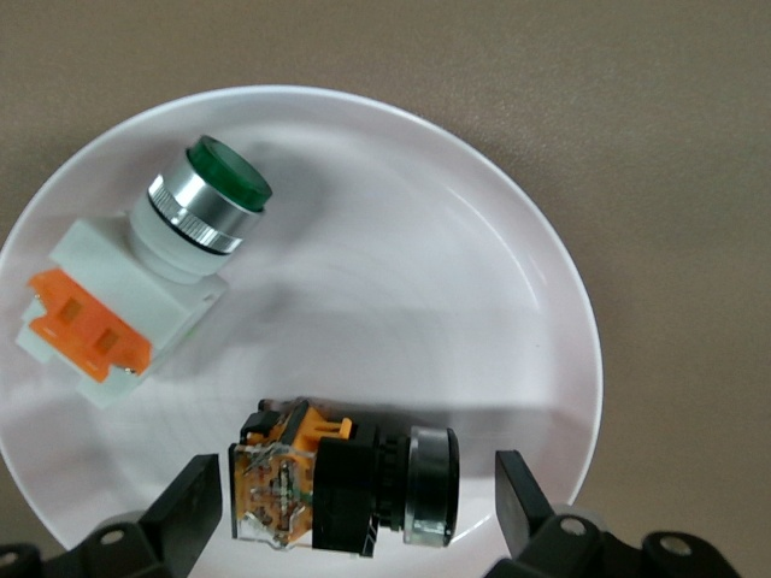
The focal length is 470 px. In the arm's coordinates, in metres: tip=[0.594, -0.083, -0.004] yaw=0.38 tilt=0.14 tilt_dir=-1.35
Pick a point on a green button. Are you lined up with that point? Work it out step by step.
Green button: at (163, 266)
Spot straight below the gripper: (357, 460)
Error right in the image ≈ -0.045 m
Error up in the image ≈ 0.075 m
Image right, in the arm's axes = (cos(yaw), sin(yaw)) = (cos(0.38), sin(0.38)) = (0.929, 0.371)
Image up, in the arm's axes = (-sin(yaw), cos(yaw)) = (-0.371, 0.929)
Move = error right · image right + error up · image up = -0.045 · (0.929, 0.371) + 0.075 · (-0.371, 0.929) = (-0.070, 0.053) m
New position = tip + move = (0.594, -0.083) + (-0.070, 0.053) = (0.524, -0.030) m
Length of the move = √((-0.070)² + 0.053²) = 0.088 m
Lined up (within 0.02 m)? 0.088 ≥ 0.02, so no
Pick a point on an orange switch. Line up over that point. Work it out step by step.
Orange switch: at (343, 481)
Spot straight below the gripper: (357, 460)
Error right in the image ≈ -0.001 m
Error up in the image ≈ 0.012 m, after correcting for the viewing angle (in raw pixels, the point is below the landing spot)
Image right, in the arm's axes = (cos(yaw), sin(yaw)) = (cos(0.38), sin(0.38)) = (0.929, 0.371)
Image up, in the arm's axes = (-sin(yaw), cos(yaw)) = (-0.371, 0.929)
Move = error right · image right + error up · image up = -0.001 · (0.929, 0.371) + 0.012 · (-0.371, 0.929) = (-0.005, 0.011) m
New position = tip + move = (0.594, -0.083) + (-0.005, 0.011) = (0.589, -0.072) m
Length of the move = √((-0.005)² + 0.011²) = 0.012 m
Already lined up (within 0.02 m)? 0.012 < 0.02, so yes
